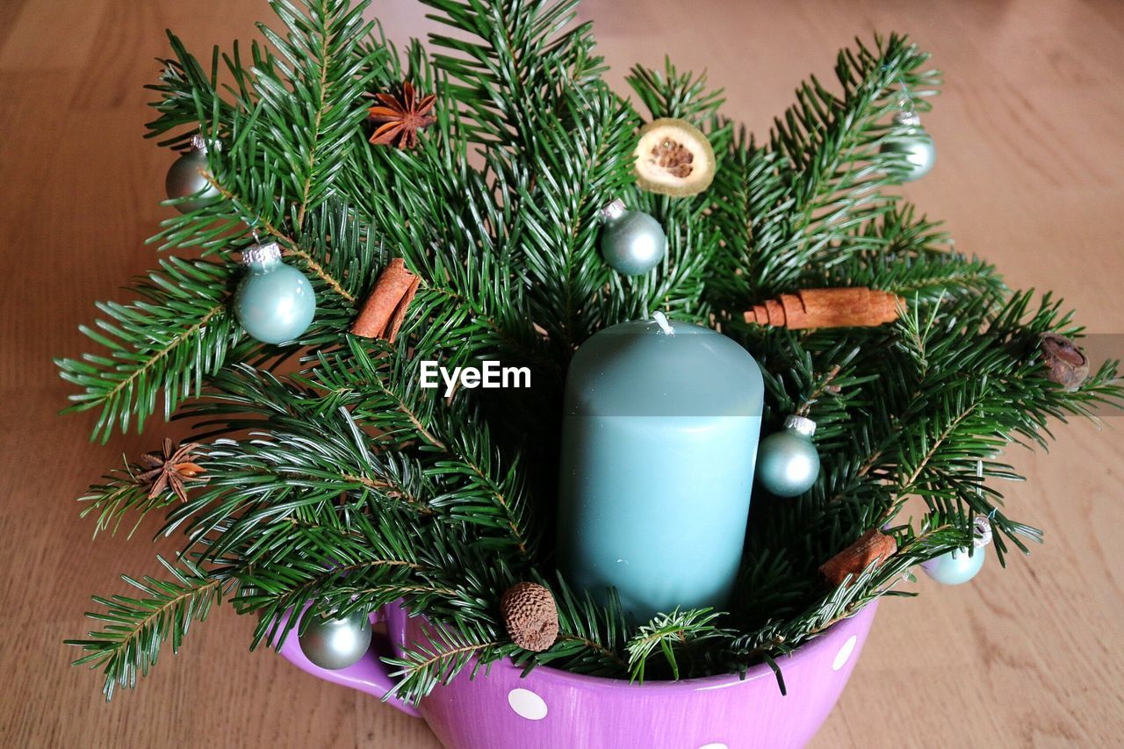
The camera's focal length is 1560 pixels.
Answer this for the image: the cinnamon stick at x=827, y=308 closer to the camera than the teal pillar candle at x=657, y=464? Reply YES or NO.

NO

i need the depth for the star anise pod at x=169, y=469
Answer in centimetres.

Its depth is about 46 centimetres.

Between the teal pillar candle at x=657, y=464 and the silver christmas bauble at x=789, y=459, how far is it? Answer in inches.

Looks like 2 inches.

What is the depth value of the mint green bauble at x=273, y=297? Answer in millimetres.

I'd say 448 millimetres.

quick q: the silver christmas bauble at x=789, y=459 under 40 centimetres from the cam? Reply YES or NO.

NO

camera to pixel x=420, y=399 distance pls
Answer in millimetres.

It's about 505 millimetres away.

